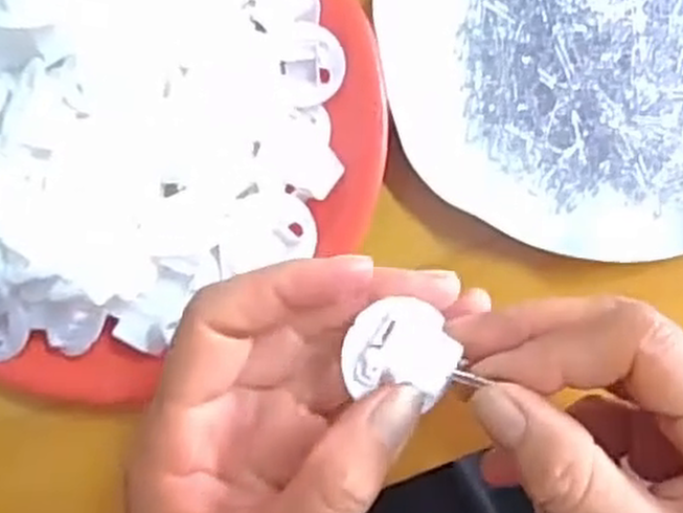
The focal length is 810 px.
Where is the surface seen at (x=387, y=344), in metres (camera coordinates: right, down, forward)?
(0.014, 0.024, 0.232)

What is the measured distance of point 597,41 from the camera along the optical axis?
0.285 m

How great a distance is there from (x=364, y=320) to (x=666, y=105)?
144 millimetres

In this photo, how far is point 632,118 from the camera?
0.937ft

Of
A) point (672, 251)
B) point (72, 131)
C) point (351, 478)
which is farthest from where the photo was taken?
point (72, 131)

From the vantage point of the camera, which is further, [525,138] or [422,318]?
[525,138]

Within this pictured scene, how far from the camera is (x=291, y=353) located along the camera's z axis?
0.252m

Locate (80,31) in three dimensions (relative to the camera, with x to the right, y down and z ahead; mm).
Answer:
(-86, -78, 296)

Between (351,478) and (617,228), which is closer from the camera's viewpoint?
(351,478)

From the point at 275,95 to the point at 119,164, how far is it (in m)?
0.061

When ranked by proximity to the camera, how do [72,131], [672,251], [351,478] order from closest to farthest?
[351,478]
[672,251]
[72,131]

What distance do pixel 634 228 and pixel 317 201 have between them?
0.120 m

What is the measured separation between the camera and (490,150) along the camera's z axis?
30.5 cm

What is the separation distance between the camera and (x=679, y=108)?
28.5cm

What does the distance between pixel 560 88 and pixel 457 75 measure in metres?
0.042

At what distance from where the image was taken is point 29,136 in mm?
309

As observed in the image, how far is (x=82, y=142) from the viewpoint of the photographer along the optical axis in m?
0.313

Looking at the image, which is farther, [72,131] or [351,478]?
[72,131]

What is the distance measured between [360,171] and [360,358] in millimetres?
99

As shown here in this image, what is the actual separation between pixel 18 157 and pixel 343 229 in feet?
0.368

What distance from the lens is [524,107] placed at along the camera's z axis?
300 millimetres

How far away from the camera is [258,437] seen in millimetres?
258

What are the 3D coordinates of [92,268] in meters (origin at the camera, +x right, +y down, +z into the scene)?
(-0.080, 0.002, 0.301)
